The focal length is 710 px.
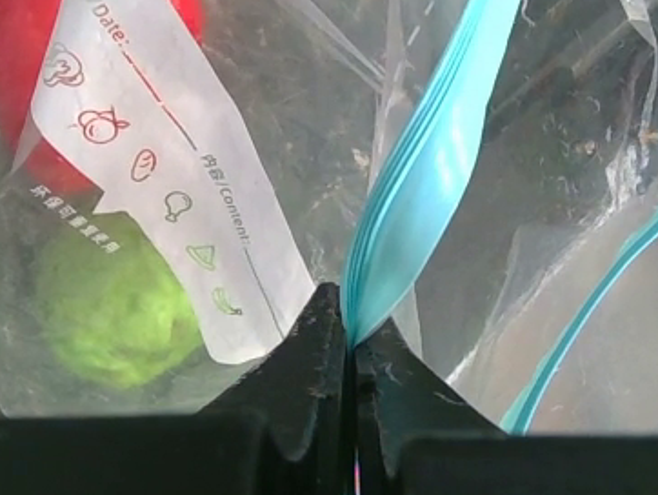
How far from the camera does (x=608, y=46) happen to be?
1.447ft

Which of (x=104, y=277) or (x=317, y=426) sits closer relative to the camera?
(x=317, y=426)

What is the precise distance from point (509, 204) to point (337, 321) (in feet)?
1.178

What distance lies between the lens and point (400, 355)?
102 millimetres

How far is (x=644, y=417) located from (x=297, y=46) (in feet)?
1.669

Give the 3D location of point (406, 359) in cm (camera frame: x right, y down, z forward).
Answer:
(1.1, 1.6, 10.1)

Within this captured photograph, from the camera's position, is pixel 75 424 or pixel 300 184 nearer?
pixel 75 424

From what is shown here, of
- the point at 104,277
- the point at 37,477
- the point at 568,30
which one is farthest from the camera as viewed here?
the point at 568,30

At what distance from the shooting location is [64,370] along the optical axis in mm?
300

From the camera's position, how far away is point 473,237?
448 millimetres

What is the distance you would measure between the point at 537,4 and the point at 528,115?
0.224 ft

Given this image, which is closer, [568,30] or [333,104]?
[333,104]

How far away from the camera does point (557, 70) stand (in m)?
0.438

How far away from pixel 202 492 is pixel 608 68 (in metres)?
0.472

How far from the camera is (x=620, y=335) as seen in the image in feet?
1.888

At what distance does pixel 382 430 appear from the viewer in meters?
0.076

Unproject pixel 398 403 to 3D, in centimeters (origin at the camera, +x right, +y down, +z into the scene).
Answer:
(0.8, 1.9, 8.6)

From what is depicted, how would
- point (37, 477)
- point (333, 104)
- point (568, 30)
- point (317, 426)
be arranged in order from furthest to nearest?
point (568, 30), point (333, 104), point (317, 426), point (37, 477)

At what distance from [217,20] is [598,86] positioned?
0.272 m

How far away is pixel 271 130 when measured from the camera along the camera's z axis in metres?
0.332

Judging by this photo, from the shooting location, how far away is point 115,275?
0.933 ft

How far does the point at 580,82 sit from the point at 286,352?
401mm

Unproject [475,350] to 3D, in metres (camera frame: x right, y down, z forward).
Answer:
(0.099, 0.069, 0.480)
